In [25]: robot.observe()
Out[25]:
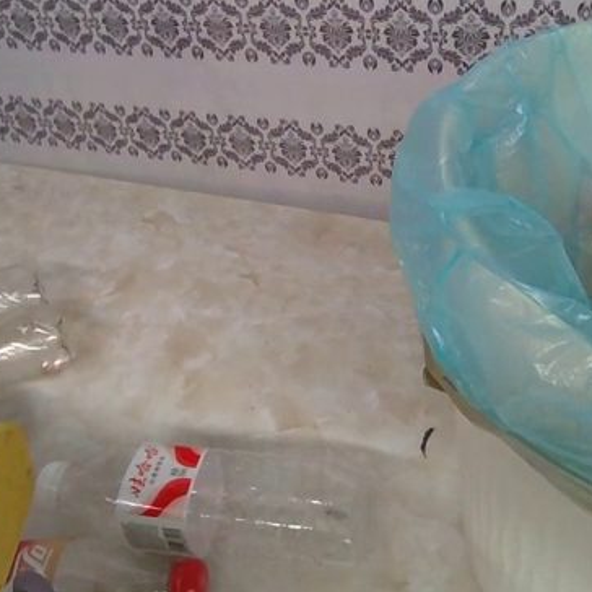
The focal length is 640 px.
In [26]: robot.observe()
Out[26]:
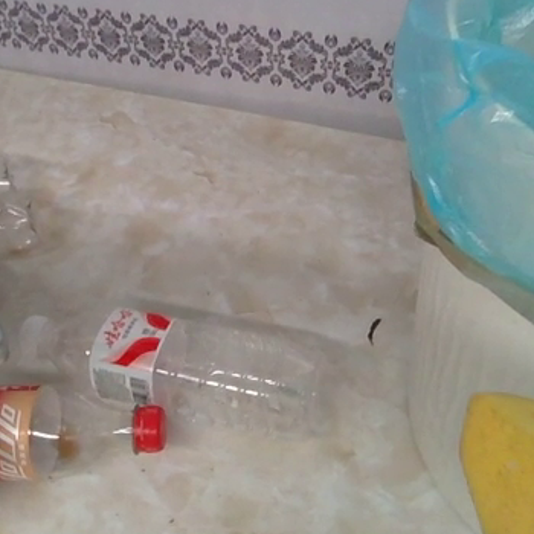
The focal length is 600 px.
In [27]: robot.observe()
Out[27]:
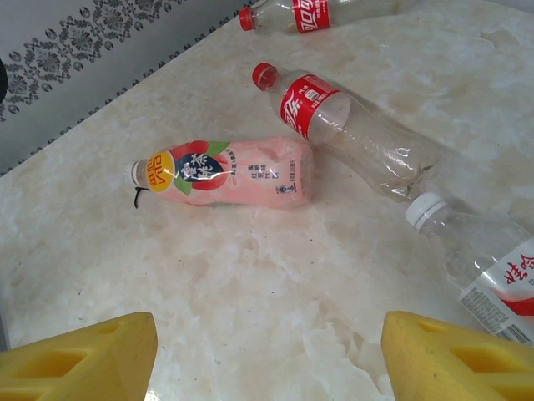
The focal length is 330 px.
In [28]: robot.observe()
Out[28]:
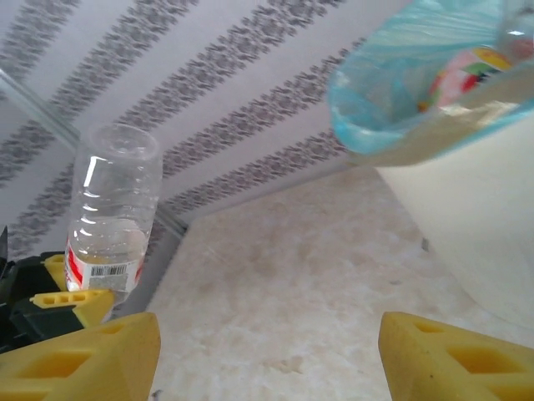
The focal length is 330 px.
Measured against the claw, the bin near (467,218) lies right.
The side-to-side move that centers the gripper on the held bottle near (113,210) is 12.4 centimeters left.
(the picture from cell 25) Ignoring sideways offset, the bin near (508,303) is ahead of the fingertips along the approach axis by 9.2 centimeters.
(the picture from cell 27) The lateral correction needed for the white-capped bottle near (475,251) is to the right.
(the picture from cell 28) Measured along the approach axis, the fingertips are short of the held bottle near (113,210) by 16.7 centimeters.
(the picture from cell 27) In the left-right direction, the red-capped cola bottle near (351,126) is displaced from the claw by 8.2 centimeters right.
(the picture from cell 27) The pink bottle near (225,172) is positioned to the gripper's left.
